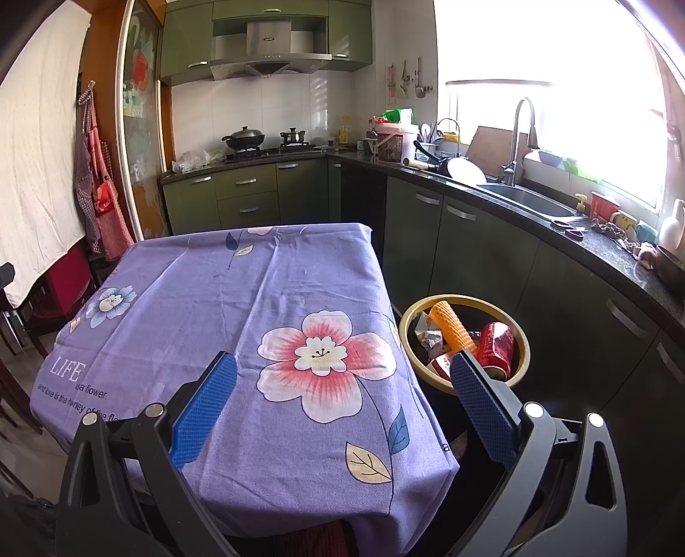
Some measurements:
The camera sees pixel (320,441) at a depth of twenty-one centimetres.
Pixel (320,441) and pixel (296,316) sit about nineteen centimetres from each other.
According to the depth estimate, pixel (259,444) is twenty centimetres from the camera.
